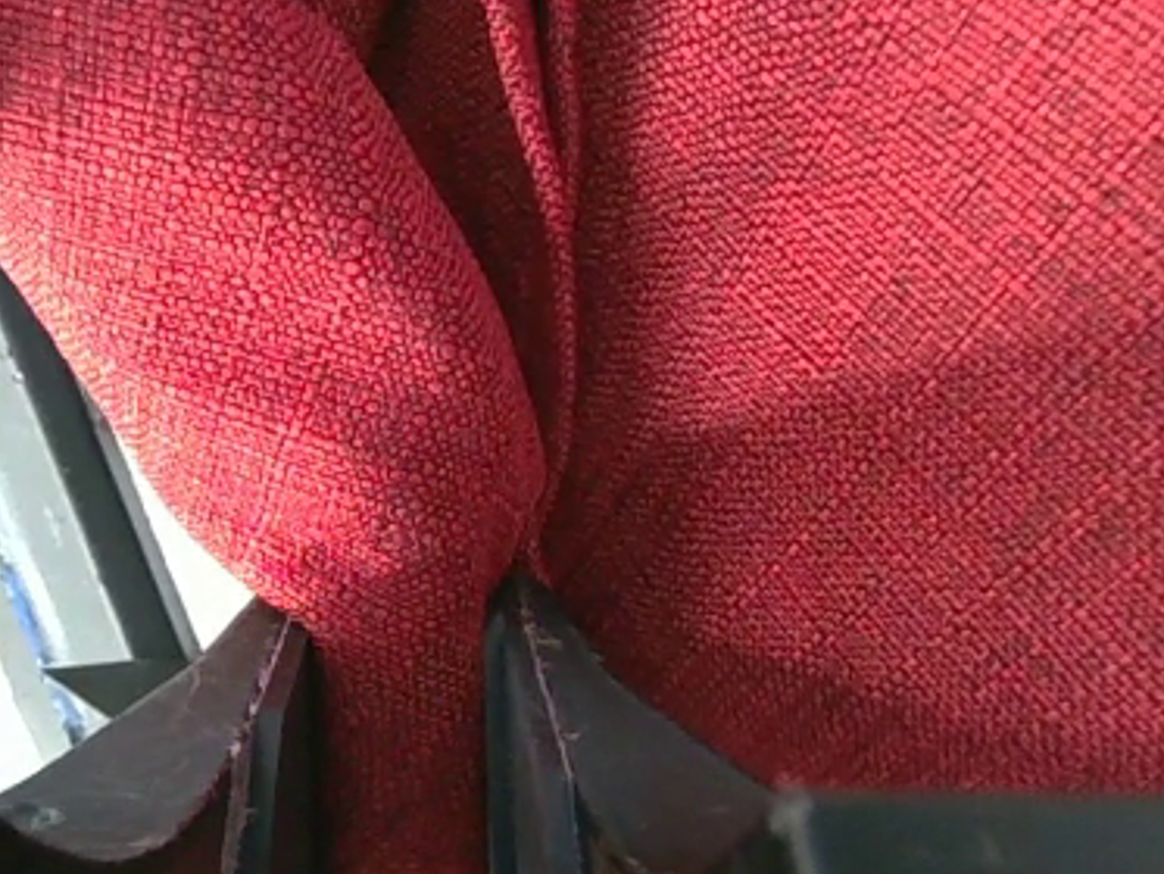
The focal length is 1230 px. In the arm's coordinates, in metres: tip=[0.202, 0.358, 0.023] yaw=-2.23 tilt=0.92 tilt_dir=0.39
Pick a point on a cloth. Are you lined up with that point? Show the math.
Cloth: at (787, 176)
Where the gripper would land if lowered straight down: (482, 574)
Error right in the picture ≈ 0.038 m
Error up in the picture ≈ 0.059 m
Picture right, in the arm's axes = (cos(yaw), sin(yaw)) = (cos(-2.23), sin(-2.23)) = (-0.612, -0.790)
Picture up, in the arm's axes = (-sin(yaw), cos(yaw)) = (0.790, -0.612)
Move = error right · picture right + error up · picture up = 0.038 · (-0.612, -0.790) + 0.059 · (0.790, -0.612) = (0.023, -0.066) m
New position = tip + move = (0.202, 0.358) + (0.023, -0.066) = (0.225, 0.292) m
Distance to move = √(0.023² + (-0.066)²) = 0.070 m
Lined up (within 0.02 m)? 0.070 ≥ 0.02, so no
